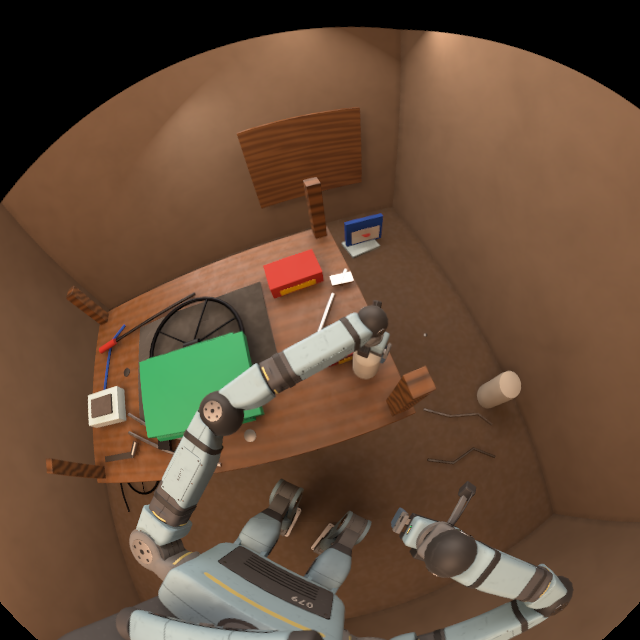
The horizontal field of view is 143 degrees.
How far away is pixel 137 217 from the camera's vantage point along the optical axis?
1.644 metres

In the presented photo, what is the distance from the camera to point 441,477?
4.212 feet

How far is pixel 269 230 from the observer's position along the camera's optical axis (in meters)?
2.300

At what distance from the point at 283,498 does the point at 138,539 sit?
0.715 meters

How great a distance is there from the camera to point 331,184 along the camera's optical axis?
6.428ft

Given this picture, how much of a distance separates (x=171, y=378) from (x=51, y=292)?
80.78 inches

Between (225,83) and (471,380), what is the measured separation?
260.8 centimetres

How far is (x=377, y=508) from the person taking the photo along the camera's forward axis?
1.250 meters

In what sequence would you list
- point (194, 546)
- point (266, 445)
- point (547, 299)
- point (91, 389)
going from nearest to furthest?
point (266, 445)
point (547, 299)
point (194, 546)
point (91, 389)

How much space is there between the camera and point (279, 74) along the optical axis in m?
1.127

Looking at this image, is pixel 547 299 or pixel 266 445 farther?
pixel 547 299

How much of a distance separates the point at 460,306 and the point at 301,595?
6.661 feet

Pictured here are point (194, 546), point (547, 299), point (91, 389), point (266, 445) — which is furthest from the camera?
point (91, 389)

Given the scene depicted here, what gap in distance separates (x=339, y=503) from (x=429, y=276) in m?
1.830

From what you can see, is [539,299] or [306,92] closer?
[539,299]

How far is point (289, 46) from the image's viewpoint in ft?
3.143

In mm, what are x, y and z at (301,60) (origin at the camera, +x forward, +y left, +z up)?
(1068, 121, 1701)

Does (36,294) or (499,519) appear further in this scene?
(36,294)

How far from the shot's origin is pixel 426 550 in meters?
0.231

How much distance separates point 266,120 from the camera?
55.39 inches

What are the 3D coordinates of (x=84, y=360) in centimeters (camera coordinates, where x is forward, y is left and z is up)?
(170.7, 225.2, -38.7)

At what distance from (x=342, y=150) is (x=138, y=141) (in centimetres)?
153.3

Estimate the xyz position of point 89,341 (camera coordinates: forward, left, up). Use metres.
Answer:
(1.846, 2.316, -0.216)
